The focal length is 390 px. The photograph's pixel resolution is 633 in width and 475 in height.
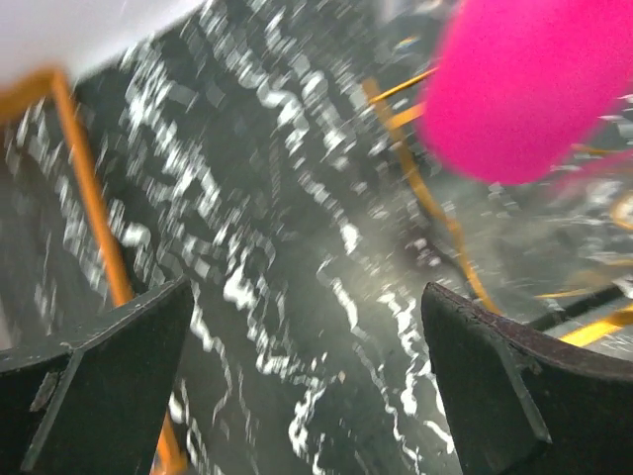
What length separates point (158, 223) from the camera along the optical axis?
43.0 centimetres

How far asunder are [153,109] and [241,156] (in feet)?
0.442

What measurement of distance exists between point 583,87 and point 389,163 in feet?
0.861

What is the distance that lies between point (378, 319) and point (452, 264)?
87 millimetres

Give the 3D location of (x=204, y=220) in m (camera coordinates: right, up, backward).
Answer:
(-0.114, 0.022, -0.421)

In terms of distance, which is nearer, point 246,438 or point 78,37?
point 246,438

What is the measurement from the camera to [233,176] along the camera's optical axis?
42.7 cm

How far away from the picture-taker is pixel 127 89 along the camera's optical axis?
18.84 inches

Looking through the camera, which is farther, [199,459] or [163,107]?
[163,107]

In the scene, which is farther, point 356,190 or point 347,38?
point 347,38

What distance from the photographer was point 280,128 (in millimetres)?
430

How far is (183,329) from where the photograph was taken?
0.141 m

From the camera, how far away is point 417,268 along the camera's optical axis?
371mm

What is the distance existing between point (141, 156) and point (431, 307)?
41.5 centimetres

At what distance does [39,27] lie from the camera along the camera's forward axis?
1.447 ft

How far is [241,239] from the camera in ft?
1.341

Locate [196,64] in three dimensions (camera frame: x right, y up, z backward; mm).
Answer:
(-137, 213, -469)
